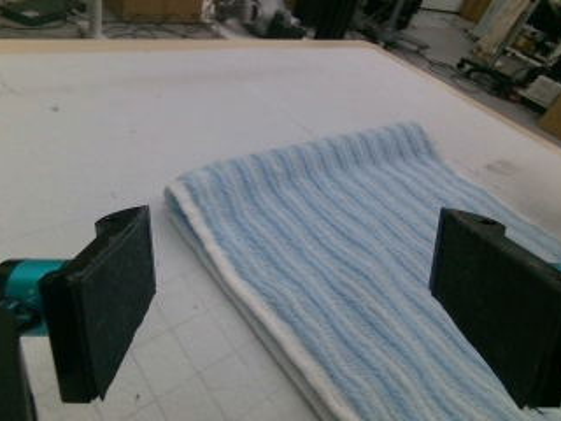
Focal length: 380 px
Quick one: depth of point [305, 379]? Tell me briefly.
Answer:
Estimated at 0.172 meters.
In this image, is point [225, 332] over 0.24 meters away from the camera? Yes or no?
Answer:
No
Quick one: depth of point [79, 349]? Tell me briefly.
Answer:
0.065 meters, roughly.
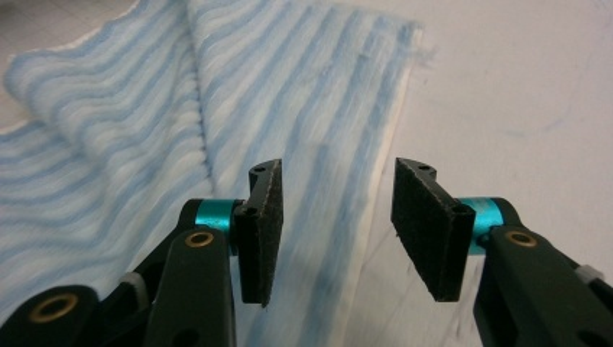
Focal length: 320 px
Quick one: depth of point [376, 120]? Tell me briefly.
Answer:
Estimated at 0.179 meters.
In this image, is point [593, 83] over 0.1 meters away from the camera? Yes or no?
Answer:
Yes
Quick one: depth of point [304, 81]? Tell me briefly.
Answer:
0.198 meters, roughly.
